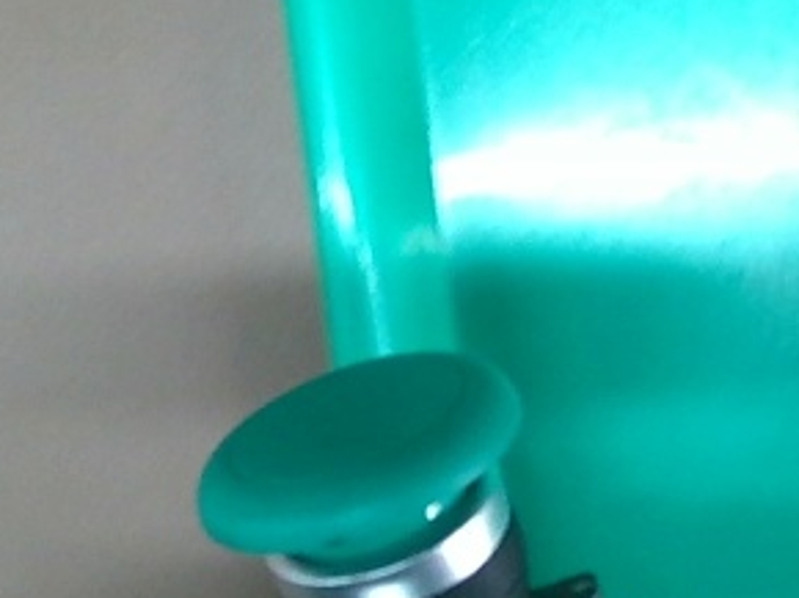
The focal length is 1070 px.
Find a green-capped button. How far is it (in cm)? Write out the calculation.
Position in the image: (348, 475)
Edges: (204, 527), (520, 405)
Apparent span = √((520 - 204)² + (527 - 405)²) = 339 px
Actual span ≈ 3.9 cm
Distance = focal length × actual span / apparent span = 1070 × 3.9 / 339 = 12.3 cm
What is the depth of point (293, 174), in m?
0.22
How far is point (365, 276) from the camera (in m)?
0.20
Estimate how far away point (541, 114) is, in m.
0.22
